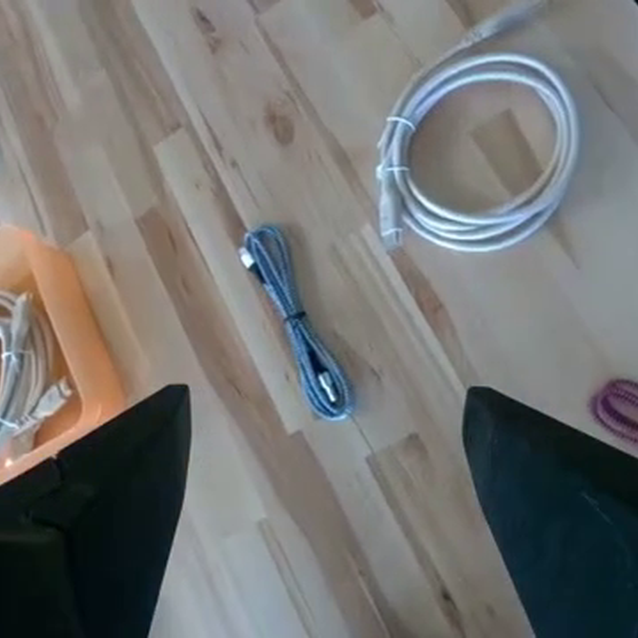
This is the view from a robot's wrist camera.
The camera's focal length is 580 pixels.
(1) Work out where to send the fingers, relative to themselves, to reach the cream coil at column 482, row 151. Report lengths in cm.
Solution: 13.8 centimetres to the right; 3.1 centimetres up; 33.6 centimetres forward
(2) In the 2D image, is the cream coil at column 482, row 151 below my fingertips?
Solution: no
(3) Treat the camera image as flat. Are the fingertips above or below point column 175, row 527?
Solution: above
